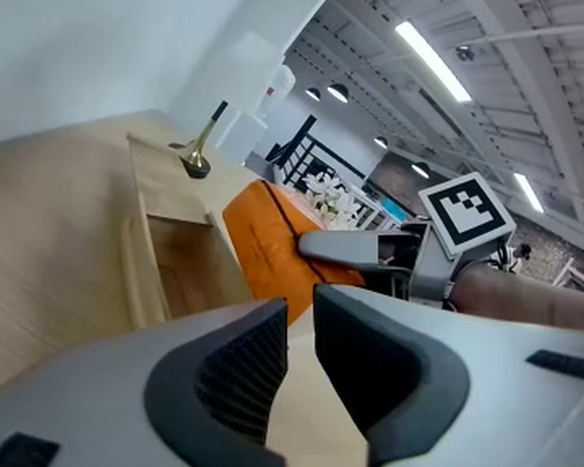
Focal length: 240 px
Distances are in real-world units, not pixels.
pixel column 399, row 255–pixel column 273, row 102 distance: 71.9 inches
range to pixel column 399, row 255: 8.3 inches
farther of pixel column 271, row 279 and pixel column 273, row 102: pixel column 273, row 102
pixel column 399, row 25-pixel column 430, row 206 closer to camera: pixel column 430, row 206
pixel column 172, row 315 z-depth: 11.5 inches
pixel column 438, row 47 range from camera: 86.9 inches
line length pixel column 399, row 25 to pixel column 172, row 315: 103.1 inches
